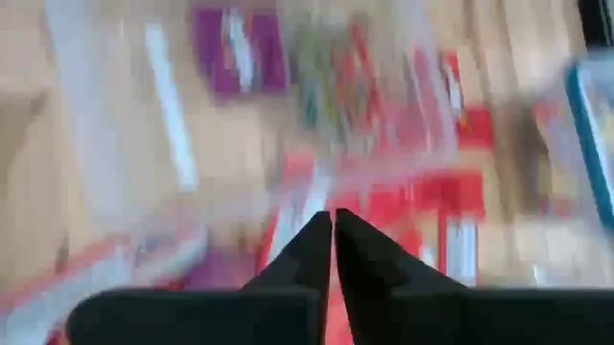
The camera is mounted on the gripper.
What depth would a depth sensor at the camera report for the spot at (282, 237)? Measure in cm. Tell me briefly.
It's about 23.6 cm away.
Who's farther from the camera here, the spot at (126, 123) or the spot at (510, 123)? Tell me briefly.
the spot at (510, 123)
Estimate how far from the lens the spot at (353, 29) is. Measure in cm. Tell me briefly.
Approximately 28.0 cm.
From the camera, how far is the spot at (523, 177)? Measure in cm. Tell me briefly.
Roughly 32.6 cm.
The spot at (72, 209) — depth? Measure in cm. Tell me briefly.
Approximately 19.7 cm.
